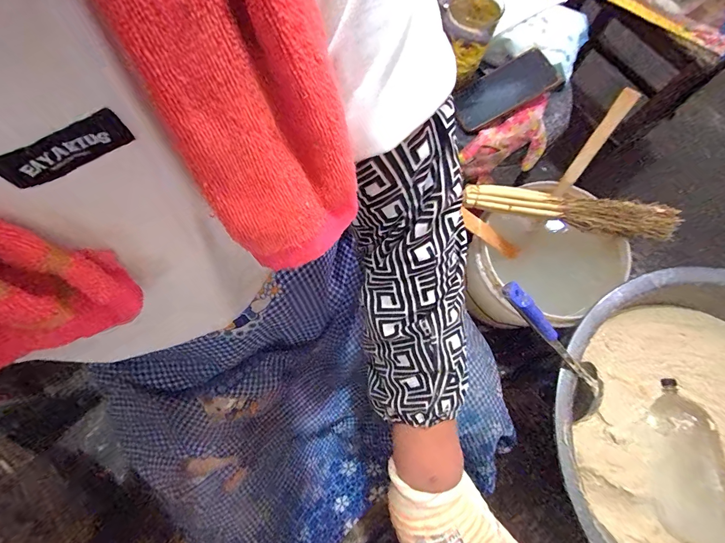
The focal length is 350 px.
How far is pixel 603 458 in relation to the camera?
58.1cm

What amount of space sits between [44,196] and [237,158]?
0.086m

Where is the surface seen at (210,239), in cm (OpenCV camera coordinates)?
(-8.6, -1.8, 19.5)

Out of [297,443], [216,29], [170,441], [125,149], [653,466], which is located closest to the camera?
[216,29]

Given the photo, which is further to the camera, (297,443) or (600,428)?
(600,428)

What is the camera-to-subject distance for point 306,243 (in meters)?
0.176

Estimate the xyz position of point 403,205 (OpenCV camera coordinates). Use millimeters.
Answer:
(28, -44, 230)

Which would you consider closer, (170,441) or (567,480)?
(170,441)

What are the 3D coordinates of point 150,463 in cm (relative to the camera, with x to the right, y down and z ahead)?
(-24.9, 22.6, 40.7)

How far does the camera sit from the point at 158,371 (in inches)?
14.97

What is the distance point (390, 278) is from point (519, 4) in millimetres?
561

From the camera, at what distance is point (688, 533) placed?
548mm

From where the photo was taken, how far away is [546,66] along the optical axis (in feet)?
1.825

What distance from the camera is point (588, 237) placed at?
0.621 m

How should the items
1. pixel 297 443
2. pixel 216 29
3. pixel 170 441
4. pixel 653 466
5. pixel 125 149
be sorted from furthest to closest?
pixel 653 466 → pixel 297 443 → pixel 170 441 → pixel 125 149 → pixel 216 29

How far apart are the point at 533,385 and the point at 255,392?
411mm

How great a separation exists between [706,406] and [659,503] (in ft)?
0.610

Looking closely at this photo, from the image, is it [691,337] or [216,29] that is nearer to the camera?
[216,29]

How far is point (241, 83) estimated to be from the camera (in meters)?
0.128

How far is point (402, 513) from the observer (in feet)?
1.012

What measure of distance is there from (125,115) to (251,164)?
0.050m

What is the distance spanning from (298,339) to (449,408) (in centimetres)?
19.6

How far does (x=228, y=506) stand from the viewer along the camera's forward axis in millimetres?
433
